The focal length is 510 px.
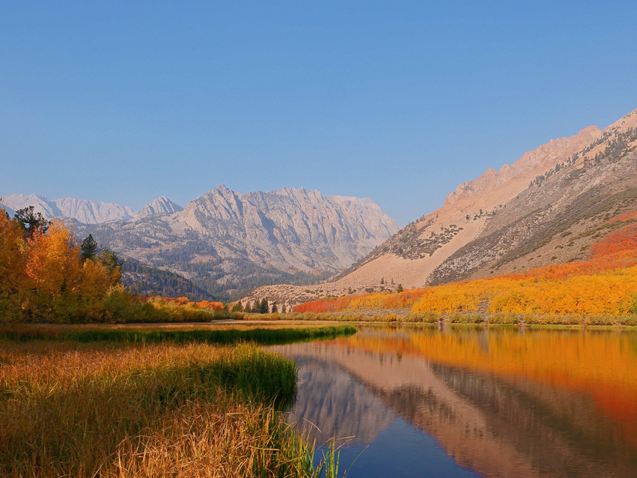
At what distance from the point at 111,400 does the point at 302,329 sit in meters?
62.2

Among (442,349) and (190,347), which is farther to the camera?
(442,349)

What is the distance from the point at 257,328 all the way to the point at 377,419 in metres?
44.3

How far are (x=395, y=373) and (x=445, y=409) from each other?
42.7 ft

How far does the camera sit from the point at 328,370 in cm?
3541

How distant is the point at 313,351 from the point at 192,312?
34335mm

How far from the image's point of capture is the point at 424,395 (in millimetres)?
25601

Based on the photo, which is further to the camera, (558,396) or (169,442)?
(558,396)

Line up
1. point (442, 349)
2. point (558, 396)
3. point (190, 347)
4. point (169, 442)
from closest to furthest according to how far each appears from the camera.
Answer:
point (169, 442) → point (558, 396) → point (190, 347) → point (442, 349)

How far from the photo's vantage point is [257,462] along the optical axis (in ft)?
32.1

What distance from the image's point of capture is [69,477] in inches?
297

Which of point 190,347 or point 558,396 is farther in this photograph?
point 190,347

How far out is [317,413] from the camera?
20.6 m

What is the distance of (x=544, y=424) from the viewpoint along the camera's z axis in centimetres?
1712

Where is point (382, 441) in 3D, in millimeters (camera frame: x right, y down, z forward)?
(2295, 7060, 16373)

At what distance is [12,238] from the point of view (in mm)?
55107

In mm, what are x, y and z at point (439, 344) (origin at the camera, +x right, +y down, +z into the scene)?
(15564, 13747, 61071)

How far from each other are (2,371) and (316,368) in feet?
76.6

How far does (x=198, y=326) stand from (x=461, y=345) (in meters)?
31.0

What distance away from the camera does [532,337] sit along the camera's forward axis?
66.6m

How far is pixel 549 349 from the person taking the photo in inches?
1871

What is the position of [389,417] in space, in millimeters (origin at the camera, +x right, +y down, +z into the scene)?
(3162, 7728, 20375)

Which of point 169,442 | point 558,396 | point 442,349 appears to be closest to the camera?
point 169,442
